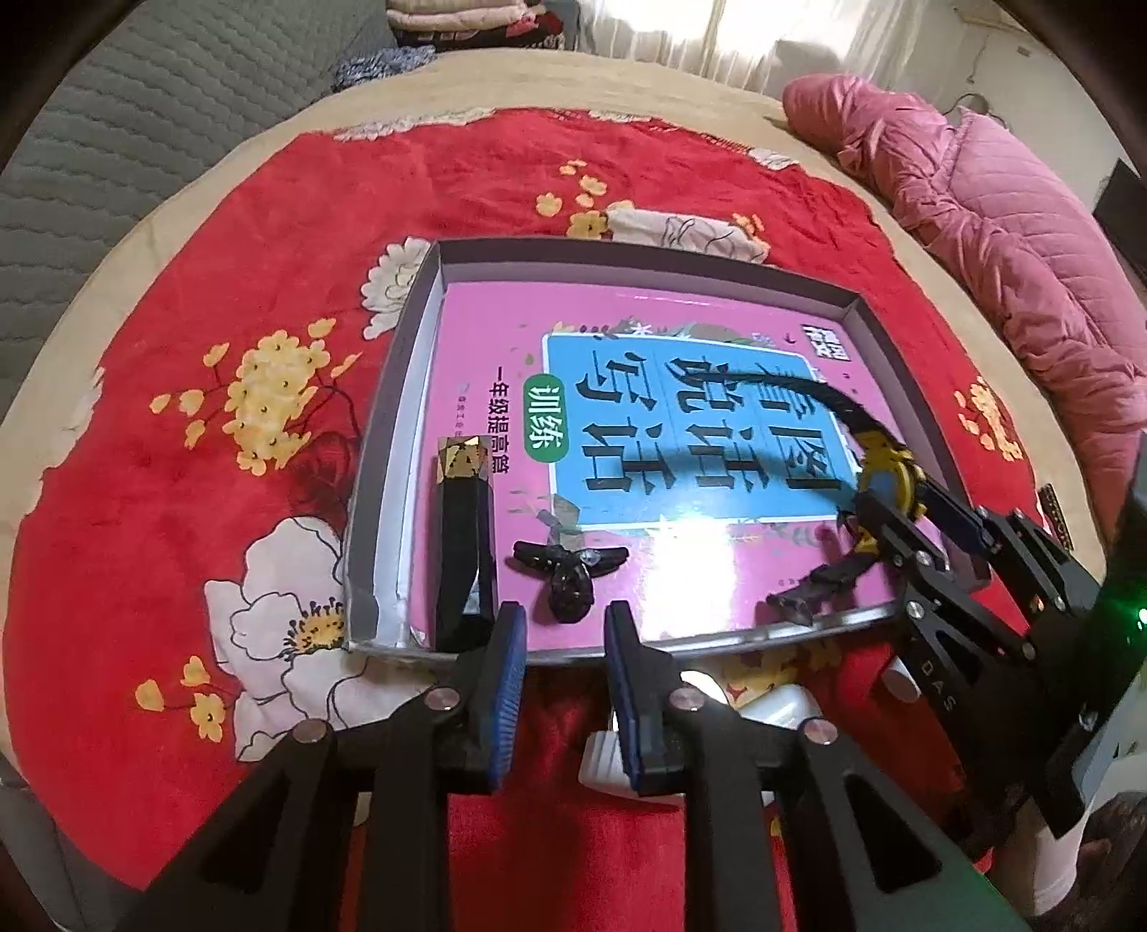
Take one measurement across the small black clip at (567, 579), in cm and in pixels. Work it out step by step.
True size: about 2.8 cm
Edge pixels: (565, 624), (569, 550)
Size in the image = sqrt((569 - 565)^2 + (624 - 550)^2) = 74 px
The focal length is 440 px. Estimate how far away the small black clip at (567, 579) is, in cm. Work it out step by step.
Distance = focal length * true size / size in the image = 440 * 2.8 / 74 = 16.6 cm
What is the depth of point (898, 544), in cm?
14.8
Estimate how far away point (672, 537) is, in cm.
18.0
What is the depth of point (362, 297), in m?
0.226
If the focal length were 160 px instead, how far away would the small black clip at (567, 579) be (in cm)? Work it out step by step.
Distance = focal length * true size / size in the image = 160 * 2.8 / 74 = 6.1 cm
